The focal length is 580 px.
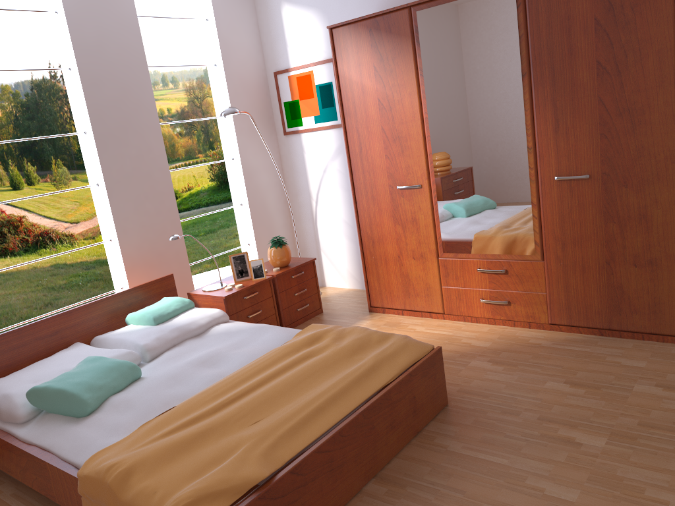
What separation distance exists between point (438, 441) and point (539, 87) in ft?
6.29

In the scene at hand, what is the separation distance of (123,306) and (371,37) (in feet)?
7.47

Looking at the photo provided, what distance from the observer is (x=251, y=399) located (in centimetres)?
237

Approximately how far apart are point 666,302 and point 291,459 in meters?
2.17

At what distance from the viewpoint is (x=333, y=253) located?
494cm

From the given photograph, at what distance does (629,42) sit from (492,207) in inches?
43.4

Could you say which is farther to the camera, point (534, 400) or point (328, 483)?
point (534, 400)

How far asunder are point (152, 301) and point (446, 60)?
2.35 meters

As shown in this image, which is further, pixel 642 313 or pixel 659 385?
pixel 642 313

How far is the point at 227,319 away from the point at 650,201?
7.88 feet

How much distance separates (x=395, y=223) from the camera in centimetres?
392

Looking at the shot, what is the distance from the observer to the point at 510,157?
3.32 meters

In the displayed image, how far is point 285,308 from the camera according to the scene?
4.11m

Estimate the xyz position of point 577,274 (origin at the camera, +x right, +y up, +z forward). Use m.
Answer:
(1.34, -0.12, 3.27)

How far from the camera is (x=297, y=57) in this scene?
464 centimetres

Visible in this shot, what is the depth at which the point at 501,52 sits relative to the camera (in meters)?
3.19

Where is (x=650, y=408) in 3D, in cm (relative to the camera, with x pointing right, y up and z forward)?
(134, -66, 250)

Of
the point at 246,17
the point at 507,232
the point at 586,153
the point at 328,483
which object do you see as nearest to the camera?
the point at 328,483

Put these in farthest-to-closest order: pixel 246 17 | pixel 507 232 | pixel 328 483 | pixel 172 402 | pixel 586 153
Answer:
1. pixel 246 17
2. pixel 507 232
3. pixel 586 153
4. pixel 172 402
5. pixel 328 483

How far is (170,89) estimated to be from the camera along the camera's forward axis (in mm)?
6125

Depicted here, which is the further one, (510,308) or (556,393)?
(510,308)

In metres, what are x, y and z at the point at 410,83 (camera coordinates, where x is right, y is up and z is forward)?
(0.45, 1.04, 3.58)

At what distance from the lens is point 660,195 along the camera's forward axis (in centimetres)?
291
